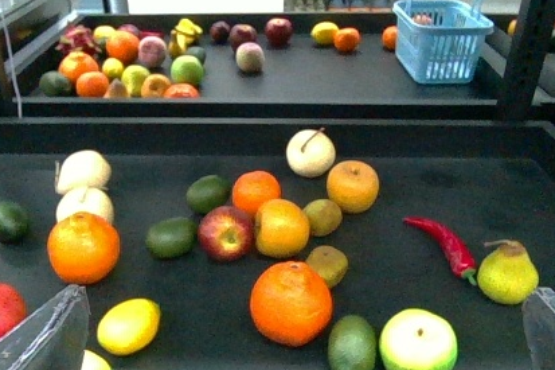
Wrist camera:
Does the width of the lemon exceed 40 mm? Format: JSON
Answer:
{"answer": true}
Before I pick it up, is the large orange wider than 200 mm? Format: JSON
Answer:
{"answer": false}
Need to know the nearer one: the red chilli or the green apple. Format: JSON
Answer:
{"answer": "green apple"}
